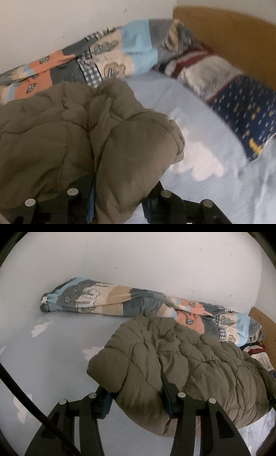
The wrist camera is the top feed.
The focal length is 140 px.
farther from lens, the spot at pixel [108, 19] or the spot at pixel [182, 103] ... the spot at pixel [108, 19]
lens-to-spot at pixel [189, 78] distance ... 22.4 inches
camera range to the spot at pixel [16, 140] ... 5.4 inches
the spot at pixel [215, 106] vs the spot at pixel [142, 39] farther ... the spot at pixel [142, 39]
